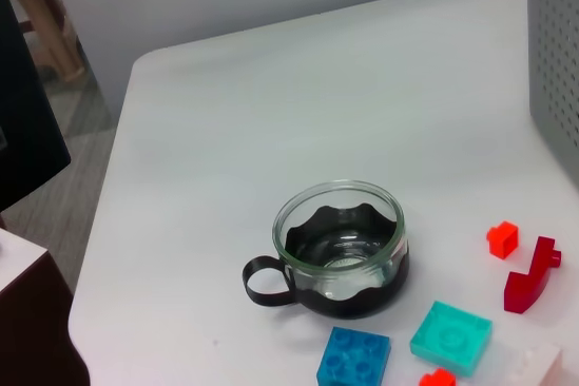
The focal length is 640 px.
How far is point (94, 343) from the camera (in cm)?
39.0
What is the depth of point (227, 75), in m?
0.635
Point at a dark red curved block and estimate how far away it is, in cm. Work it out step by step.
Location: (524, 288)
Opposite edges: (504, 309), (553, 248)
Size in the image = sqrt((553 - 504)^2 + (309 - 248)^2) = 78 px
True size: about 4.5 cm
Depth = focal length * true size / size in the image = 640 * 4.5 / 78 = 36.9 cm
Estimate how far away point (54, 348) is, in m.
0.860
